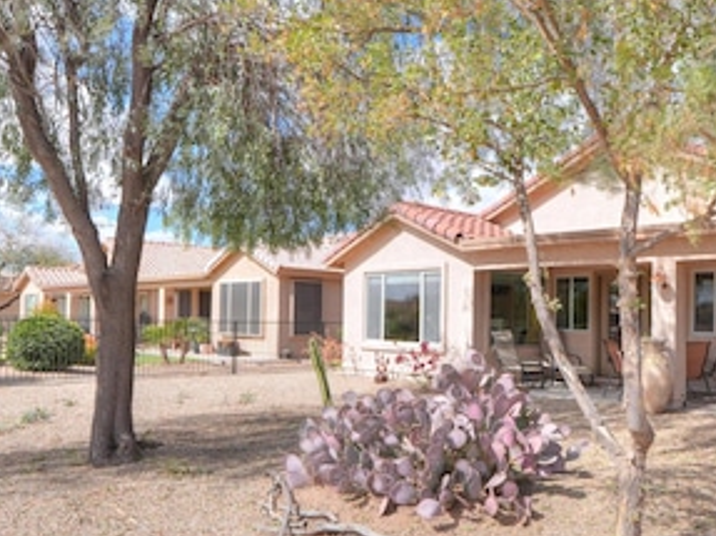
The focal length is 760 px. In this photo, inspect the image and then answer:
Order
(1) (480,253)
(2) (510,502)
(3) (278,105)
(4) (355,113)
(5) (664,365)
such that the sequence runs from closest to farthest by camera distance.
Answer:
(4) (355,113) → (2) (510,502) → (3) (278,105) → (5) (664,365) → (1) (480,253)

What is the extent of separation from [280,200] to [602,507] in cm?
519

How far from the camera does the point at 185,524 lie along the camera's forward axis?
241 inches

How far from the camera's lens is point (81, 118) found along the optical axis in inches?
344

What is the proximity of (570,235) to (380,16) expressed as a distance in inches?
357

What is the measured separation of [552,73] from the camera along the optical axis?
4.07m

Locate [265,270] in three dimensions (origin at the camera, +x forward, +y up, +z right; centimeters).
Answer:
(2478, -12, -267)

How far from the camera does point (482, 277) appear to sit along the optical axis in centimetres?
1521

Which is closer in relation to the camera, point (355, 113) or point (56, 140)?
point (355, 113)

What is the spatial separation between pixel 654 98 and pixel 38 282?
39.3 m

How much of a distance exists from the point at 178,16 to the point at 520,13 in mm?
4977

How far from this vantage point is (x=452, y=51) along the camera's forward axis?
164 inches

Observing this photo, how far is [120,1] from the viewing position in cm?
783

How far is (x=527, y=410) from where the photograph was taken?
6567mm

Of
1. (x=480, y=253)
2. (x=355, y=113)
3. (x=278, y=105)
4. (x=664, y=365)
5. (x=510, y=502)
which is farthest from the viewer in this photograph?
(x=480, y=253)

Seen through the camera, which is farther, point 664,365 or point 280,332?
point 280,332

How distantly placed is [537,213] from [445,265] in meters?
2.17

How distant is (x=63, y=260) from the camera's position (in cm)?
5188

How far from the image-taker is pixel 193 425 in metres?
11.3

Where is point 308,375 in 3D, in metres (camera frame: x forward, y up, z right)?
(19.09, -2.63, -1.10)

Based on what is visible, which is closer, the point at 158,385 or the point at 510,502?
the point at 510,502

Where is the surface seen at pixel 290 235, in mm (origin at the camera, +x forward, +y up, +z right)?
(9752, 381, -754)

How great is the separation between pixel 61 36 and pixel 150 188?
1672mm
